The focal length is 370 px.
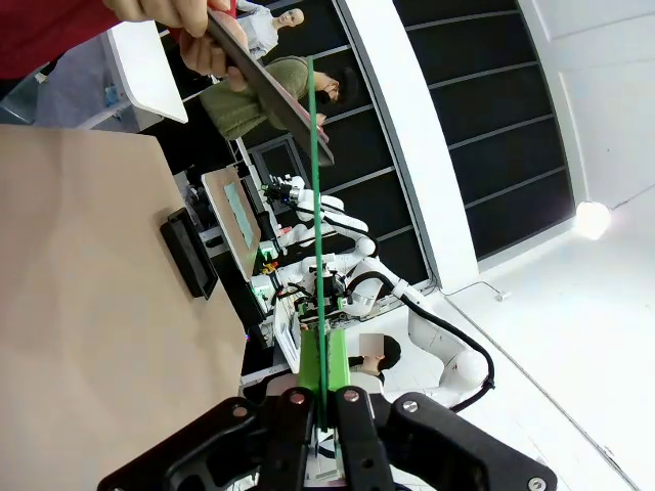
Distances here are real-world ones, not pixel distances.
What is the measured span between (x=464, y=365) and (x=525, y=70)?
5423 millimetres

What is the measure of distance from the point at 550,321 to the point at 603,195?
2462 mm

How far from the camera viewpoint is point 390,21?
4040mm

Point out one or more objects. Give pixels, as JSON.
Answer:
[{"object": "PCB", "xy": [316, 205]}]

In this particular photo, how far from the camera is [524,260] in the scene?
5026mm

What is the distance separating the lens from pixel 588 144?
4.355 m

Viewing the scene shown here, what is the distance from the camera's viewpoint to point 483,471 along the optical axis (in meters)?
0.074

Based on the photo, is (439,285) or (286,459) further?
(439,285)

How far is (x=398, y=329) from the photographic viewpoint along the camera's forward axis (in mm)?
4635

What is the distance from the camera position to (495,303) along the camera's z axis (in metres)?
4.406

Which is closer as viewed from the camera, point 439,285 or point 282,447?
point 282,447

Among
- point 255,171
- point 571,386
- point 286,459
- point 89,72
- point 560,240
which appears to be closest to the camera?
point 286,459

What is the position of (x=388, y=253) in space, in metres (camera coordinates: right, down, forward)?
(0.864, 0.028, 5.139)

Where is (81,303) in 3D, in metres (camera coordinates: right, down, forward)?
(-0.282, 0.060, 0.359)

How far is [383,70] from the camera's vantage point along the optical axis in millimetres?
4204

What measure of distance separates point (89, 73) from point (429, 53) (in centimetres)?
424.5

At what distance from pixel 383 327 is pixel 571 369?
248.3 centimetres

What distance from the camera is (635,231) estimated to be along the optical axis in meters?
4.157
